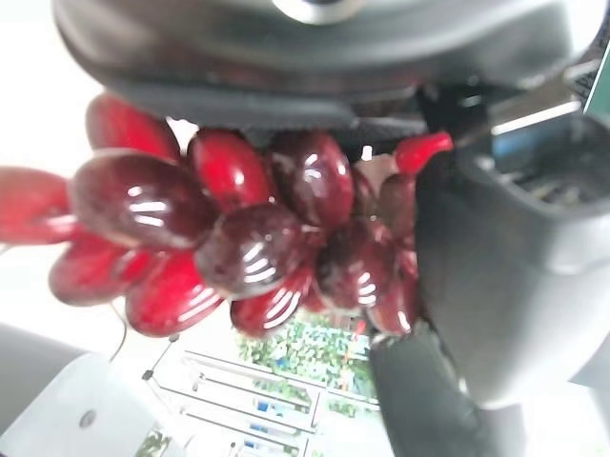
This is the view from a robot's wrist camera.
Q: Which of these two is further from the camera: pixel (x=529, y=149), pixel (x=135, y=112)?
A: pixel (x=135, y=112)
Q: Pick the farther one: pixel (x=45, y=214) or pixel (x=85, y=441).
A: pixel (x=85, y=441)
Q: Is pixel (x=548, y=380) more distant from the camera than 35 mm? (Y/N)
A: Y
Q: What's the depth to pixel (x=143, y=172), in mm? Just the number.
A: 70
